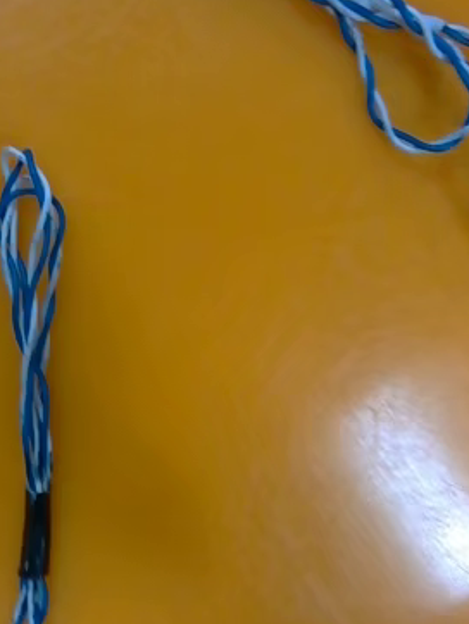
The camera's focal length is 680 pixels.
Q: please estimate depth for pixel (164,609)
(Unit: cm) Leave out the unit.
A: 13.2
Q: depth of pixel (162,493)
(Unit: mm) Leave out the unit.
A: 128
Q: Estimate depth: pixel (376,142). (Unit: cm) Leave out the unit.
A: 12.6
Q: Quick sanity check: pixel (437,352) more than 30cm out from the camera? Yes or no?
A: No.
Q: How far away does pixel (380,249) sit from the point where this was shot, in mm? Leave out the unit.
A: 128
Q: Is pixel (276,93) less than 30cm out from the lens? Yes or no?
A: Yes.
